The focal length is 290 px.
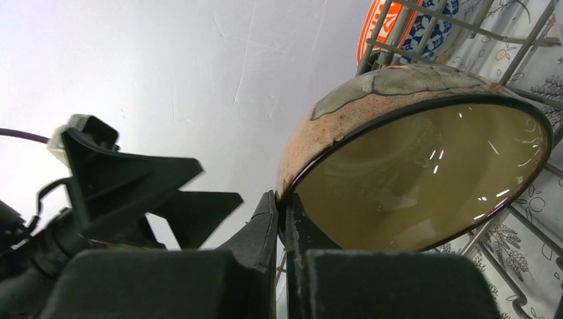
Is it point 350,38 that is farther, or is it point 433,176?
point 350,38

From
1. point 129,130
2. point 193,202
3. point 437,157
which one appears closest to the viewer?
point 437,157

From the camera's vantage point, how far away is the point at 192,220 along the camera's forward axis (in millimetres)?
283

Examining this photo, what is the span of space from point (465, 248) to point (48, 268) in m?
0.31

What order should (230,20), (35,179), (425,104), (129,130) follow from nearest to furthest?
(425,104)
(230,20)
(129,130)
(35,179)

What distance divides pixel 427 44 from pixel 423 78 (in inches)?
6.48

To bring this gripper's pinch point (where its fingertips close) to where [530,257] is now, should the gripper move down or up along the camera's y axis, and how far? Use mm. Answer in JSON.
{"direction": "down", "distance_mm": 31}

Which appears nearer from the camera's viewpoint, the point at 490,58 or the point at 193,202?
the point at 490,58

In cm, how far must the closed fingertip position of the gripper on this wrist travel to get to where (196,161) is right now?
9.0

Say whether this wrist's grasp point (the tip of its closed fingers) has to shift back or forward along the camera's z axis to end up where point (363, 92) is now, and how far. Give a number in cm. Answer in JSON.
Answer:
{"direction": "back", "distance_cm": 3.6}

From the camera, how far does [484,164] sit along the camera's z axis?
16.0 cm

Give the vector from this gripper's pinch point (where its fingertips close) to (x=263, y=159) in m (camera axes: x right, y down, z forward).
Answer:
(-0.039, -0.024, 0.401)

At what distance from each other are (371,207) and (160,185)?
149mm

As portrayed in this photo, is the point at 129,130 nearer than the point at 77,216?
No

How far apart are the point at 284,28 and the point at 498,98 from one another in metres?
0.39

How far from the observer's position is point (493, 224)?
0.568 feet

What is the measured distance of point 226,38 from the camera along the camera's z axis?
449 mm

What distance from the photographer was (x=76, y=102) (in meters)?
0.51

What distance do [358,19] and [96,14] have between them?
40.3 cm

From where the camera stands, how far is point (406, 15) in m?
0.23

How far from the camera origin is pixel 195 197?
0.29 meters

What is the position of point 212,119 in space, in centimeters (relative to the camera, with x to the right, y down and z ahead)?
(-12.8, -7.7, 51.6)

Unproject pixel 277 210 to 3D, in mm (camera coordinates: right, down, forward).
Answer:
(-3, 20, 119)

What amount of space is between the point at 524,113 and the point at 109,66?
55.2 cm

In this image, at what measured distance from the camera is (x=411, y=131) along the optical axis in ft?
0.57

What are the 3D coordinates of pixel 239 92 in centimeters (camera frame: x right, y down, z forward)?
(-7.6, -12.0, 48.9)

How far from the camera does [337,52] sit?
17.67 inches
